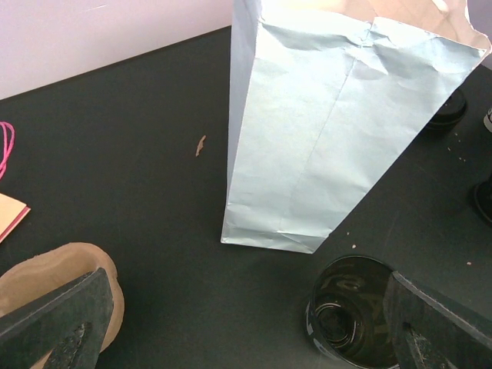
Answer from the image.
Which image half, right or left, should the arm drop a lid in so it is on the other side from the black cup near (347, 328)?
left
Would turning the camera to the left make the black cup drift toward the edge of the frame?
yes
